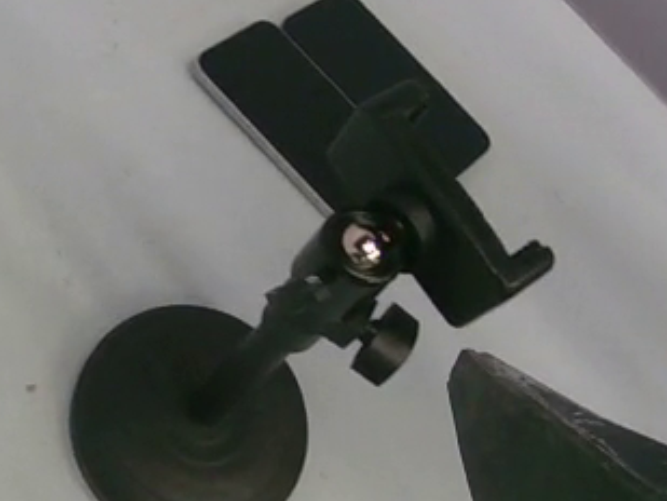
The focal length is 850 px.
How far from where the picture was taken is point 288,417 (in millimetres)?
401

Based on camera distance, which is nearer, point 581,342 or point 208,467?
point 208,467

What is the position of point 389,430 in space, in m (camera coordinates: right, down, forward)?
(0.028, 0.092, 0.438)

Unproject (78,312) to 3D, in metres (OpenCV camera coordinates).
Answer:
(-0.122, 0.030, 0.393)

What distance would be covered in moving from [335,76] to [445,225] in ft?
0.981

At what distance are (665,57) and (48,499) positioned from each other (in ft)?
2.018

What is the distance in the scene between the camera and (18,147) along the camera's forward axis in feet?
1.376

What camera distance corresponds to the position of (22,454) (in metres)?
0.350

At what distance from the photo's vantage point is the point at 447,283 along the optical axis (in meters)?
0.264

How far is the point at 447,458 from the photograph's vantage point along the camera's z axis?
1.460 feet

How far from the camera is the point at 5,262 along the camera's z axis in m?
0.388

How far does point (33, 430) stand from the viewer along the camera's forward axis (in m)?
0.357

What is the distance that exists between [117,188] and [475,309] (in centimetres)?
23.7

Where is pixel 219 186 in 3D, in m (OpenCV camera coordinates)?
(-0.064, -0.035, 0.464)

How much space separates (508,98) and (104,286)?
0.331 metres

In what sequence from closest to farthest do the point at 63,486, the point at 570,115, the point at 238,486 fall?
the point at 63,486 < the point at 238,486 < the point at 570,115

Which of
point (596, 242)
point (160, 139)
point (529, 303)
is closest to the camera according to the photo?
point (160, 139)

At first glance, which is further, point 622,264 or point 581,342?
point 622,264

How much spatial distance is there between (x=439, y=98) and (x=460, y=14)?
0.330ft

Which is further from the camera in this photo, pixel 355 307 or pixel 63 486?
pixel 63 486

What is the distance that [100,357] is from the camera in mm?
378

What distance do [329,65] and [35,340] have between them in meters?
0.262

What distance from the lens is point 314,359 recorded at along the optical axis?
43.8 centimetres
